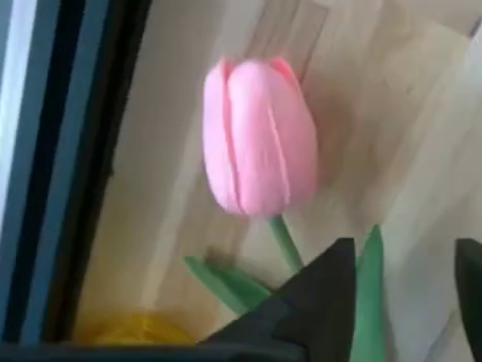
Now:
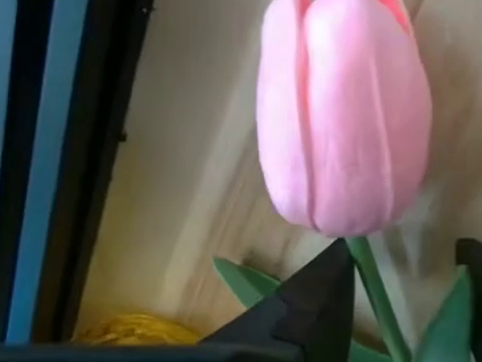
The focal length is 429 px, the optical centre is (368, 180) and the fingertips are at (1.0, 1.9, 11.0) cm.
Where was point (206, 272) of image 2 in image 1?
[177, 270]
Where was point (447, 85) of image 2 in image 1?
[332, 116]
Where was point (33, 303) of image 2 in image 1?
[44, 302]
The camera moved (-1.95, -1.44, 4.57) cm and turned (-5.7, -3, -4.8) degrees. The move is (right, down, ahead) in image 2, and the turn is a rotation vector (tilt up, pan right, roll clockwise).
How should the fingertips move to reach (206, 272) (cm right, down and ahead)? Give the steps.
Match in image 1: (177, 270)
Lens distortion: small
With the camera's turn undone = (177, 270) rotated by (5.7, 3, 4.8) degrees = (201, 210)
Parallax in y = 210 - 272 = -62 px
Pixels from centre = 210 - 180 = 30 px
Depth = (focal length * move down - pixels from centre * move ahead) / parallax = (429 * (-1.44) - 30 * 4.57) / (-62) = (-617.76 - 137.1) / (-62) = -754.86 / (-62) = 12.2 cm
Right of the camera = (x - centre x) * depth / focal length = (206 - 368) * 12.2 / 429 = -4.6 cm
Down from the camera = (y - centre y) * depth / focal length = (272 - 180) * 12.2 / 429 = 2.6 cm
From the fingertips = (right, down, depth) - fingertips = (-4.6, 2.6, 12.2) - (1.0, 1.9, 11.0) = (-5.6, 0.7, 1.2) cm
Between the fingers? no
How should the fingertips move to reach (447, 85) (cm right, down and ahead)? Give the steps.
Match in image 1: (332, 116)
Lens distortion: small
With the camera's turn undone = (332, 116) rotated by (5.7, 3, 4.8) degrees = (361, 70)
Parallax in x = 361 - 447 = -86 px
Pixels from centre = 361 - 368 = -7 px
Depth = (focal length * move right - pixels from centre * move ahead) / parallax = (429 * (-1.95) - (-7) * 4.57) / (-86) = (-836.55 - (-31.99)) / (-86) = -804.56 / (-86) = 9.4 cm
Right of the camera = (x - centre x) * depth / focal length = (447 - 368) * 9.4 / 429 = 1.7 cm
Down from the camera = (y - centre y) * depth / focal length = (85 - 180) * 9.4 / 429 = -2.1 cm
From the fingertips = (right, down, depth) - fingertips = (1.7, -2.1, 9.4) - (1.0, 1.9, 11.0) = (0.7, -4.0, -1.6) cm
Between the fingers? no
